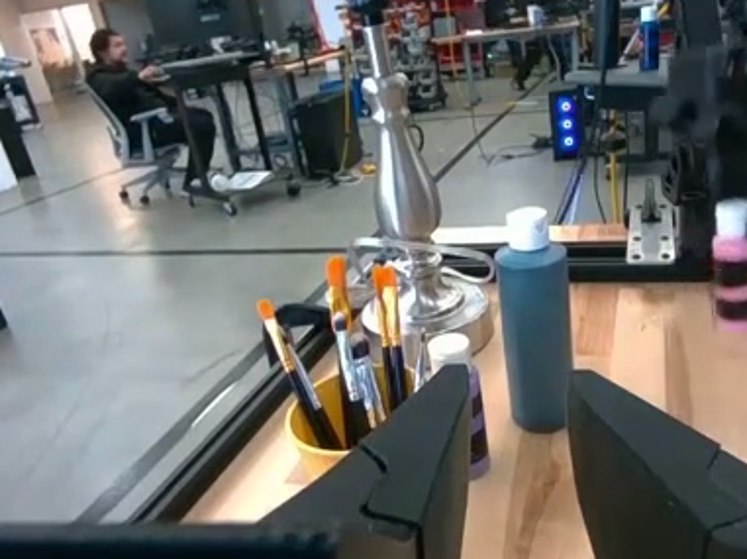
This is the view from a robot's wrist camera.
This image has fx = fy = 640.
If a vertical line is drawn on the image halfway between the purple bottle at pixel (448, 346) and the yellow cup, is the purple bottle at pixel (448, 346) to its left or right?
Answer:
Right
Which way should the camera pan to bring the blue bottle at pixel (530, 259) to the centre of the view, left or right?
Answer:
Right
If someone at the camera is told to take the leftmost of the two, which do they pick, the blue bottle at pixel (530, 259) or the yellow cup?
Answer:
The yellow cup
